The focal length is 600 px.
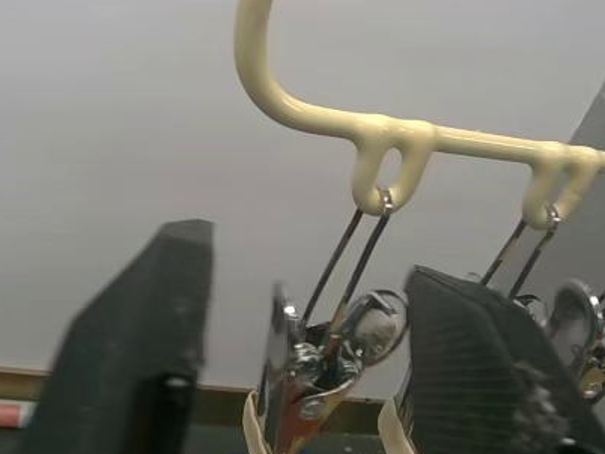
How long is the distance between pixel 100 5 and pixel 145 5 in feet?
0.155

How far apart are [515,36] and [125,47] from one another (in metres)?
0.474

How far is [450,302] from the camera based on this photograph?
93 millimetres

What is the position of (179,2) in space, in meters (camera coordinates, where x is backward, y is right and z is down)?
(-0.638, -0.133, -0.243)

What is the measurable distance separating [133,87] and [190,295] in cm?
65.2

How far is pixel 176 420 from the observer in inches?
2.76

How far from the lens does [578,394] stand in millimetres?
74

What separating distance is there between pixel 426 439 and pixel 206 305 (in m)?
0.038

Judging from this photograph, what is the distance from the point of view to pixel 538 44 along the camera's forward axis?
76.7 centimetres

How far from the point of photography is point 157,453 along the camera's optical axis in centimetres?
7.2

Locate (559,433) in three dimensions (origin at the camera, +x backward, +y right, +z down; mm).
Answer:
(-68, 29, 23)

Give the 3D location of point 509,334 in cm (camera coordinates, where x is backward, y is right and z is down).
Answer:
(-8.1, 2.8, 1.4)

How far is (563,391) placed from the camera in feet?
0.241

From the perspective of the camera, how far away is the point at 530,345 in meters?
0.080

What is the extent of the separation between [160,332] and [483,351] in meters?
0.042

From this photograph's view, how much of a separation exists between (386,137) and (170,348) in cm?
14.0

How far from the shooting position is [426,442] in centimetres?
8.6

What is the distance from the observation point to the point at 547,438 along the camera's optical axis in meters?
0.068
